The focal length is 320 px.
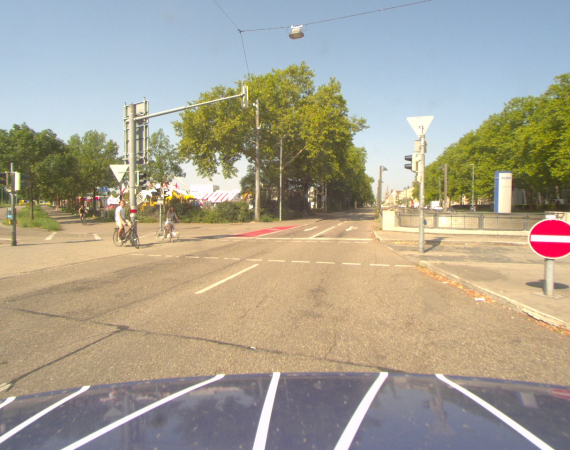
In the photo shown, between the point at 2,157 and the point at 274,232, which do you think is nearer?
the point at 274,232

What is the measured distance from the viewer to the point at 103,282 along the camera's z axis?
733 centimetres

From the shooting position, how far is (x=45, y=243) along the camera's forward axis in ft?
50.0

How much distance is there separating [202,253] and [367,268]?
6.13 meters

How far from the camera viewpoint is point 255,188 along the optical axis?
32224 millimetres

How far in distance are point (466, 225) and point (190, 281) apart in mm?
12405

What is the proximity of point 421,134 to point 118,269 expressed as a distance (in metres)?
9.92

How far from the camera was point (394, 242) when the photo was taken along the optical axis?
13.1 metres

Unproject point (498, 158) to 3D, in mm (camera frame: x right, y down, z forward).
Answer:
(32504, -10154, 49093)

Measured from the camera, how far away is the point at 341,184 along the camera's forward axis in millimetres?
73227

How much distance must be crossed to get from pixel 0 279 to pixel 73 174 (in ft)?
90.1

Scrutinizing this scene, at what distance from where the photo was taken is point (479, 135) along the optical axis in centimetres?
6310

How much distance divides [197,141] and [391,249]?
23.4 m

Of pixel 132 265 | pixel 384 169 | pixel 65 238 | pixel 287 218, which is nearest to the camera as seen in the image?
pixel 132 265

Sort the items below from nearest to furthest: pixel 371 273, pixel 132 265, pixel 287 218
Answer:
pixel 371 273, pixel 132 265, pixel 287 218

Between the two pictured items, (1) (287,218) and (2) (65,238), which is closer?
(2) (65,238)

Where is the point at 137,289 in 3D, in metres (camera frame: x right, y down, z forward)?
(-3.13, 1.35, 6.70)

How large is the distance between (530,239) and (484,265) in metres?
4.62

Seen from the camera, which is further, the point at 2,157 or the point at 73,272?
the point at 2,157

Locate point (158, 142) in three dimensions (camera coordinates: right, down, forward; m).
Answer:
(-10.91, -7.07, 26.78)

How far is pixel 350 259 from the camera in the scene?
10.2 metres

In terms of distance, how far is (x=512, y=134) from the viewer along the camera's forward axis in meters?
48.3

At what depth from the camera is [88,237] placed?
18.6 metres
